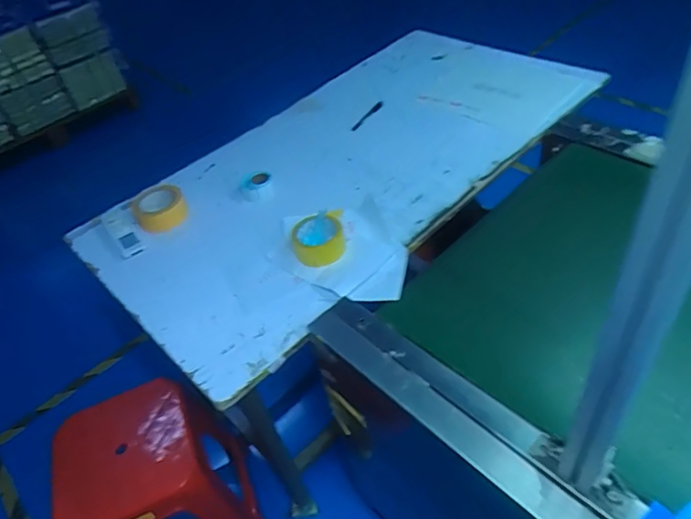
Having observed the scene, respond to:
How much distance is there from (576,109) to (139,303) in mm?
1093

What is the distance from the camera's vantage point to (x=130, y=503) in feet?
3.322

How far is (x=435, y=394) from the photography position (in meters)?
0.727

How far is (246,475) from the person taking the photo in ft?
5.035

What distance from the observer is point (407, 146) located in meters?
1.258

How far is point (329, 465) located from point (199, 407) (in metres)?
0.409

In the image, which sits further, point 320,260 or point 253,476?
point 253,476

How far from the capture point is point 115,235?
3.756 feet

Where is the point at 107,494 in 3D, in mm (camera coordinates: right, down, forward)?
(-482, 475, 1049)

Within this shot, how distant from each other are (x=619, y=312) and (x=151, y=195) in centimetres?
104.1

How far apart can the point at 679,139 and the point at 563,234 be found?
67.0cm

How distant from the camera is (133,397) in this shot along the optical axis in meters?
1.168

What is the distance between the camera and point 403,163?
117.8cm

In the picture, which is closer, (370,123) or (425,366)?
(425,366)

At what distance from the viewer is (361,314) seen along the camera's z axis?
87.5 cm

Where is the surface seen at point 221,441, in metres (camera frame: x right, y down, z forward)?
(-0.374, 0.549, 1.563)

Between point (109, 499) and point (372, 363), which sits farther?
point (109, 499)

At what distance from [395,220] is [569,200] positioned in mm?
323

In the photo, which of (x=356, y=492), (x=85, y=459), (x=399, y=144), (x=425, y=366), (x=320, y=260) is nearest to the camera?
(x=425, y=366)

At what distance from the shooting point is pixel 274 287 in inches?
37.83

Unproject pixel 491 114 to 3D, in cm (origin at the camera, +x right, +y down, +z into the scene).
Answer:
(37.2, -36.8, 132.1)

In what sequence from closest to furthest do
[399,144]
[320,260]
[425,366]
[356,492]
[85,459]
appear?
[425,366] → [320,260] → [85,459] → [399,144] → [356,492]

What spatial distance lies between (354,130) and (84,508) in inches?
40.35
